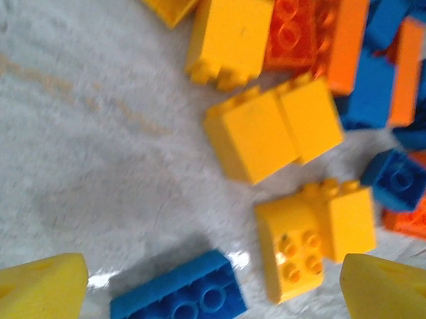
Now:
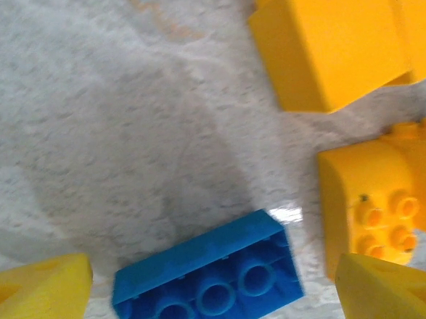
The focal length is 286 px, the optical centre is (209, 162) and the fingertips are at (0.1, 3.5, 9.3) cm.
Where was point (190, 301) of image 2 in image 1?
out of view
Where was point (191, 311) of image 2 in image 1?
out of view
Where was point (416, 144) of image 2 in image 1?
[317, 199]
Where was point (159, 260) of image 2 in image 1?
[143, 288]
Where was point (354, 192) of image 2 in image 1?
[277, 233]
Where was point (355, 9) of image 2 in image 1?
[262, 124]
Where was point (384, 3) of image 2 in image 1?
[279, 120]
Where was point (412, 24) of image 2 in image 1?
[297, 130]
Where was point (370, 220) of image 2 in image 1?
[290, 252]
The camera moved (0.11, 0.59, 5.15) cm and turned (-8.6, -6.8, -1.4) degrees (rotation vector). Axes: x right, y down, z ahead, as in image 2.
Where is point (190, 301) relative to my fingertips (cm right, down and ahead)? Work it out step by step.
In image 1: out of view, so can't triangulate
Estimated depth ≈ 10.2 cm
Right of the camera = (x - centre x) × depth / focal length = (190 - 209) × 10.2 / 286 = -0.7 cm
Down from the camera = (y - centre y) × depth / focal length = (301 - 162) × 10.2 / 286 = 5.0 cm
From the fingertips = (right, down, depth) - fingertips = (-0.7, 5.0, 10.2) - (0.1, 3.5, 9.3) = (-0.8, 1.5, 0.9) cm
Between the fingers? maybe
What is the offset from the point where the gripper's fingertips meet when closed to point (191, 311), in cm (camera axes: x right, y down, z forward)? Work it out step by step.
In image 1: out of view, so can't triangulate
Estimated depth ≈ 9.9 cm
Right of the camera = (x - centre x) × depth / focal length = (191 - 209) × 9.9 / 286 = -0.6 cm
Down from the camera = (y - centre y) × depth / focal length = (311 - 162) × 9.9 / 286 = 5.2 cm
From the fingertips = (right, down, depth) - fingertips = (-0.6, 5.2, 9.9) - (0.1, 3.5, 9.3) = (-0.7, 1.7, 0.6) cm
Between the fingers? maybe
